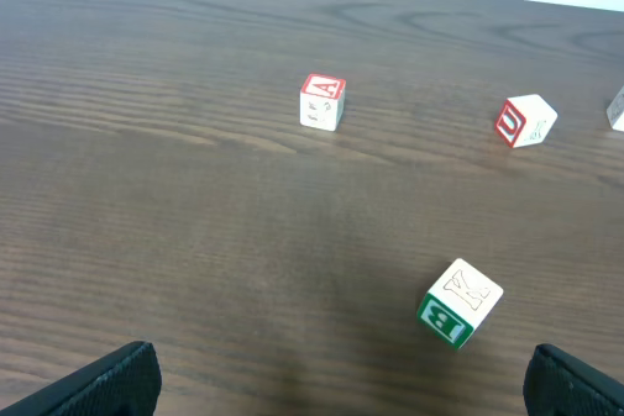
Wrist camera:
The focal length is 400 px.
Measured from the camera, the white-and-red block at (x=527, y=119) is 31.0 cm away.
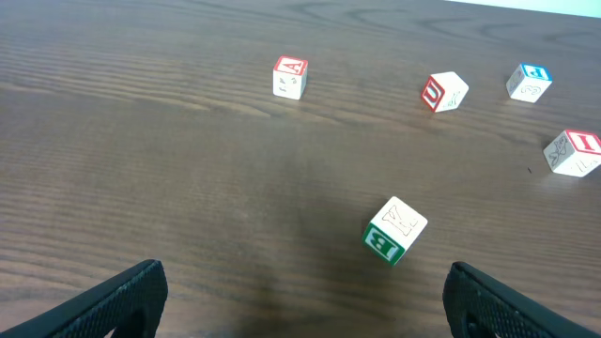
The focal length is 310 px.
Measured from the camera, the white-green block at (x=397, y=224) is 20.6 cm away.
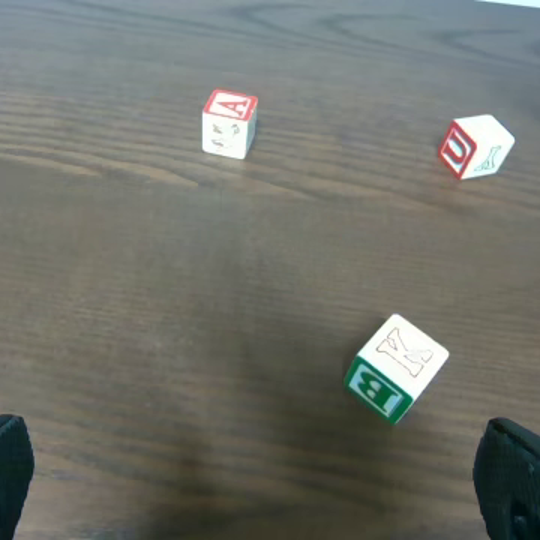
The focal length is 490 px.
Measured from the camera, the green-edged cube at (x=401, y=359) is 20.6 cm away.
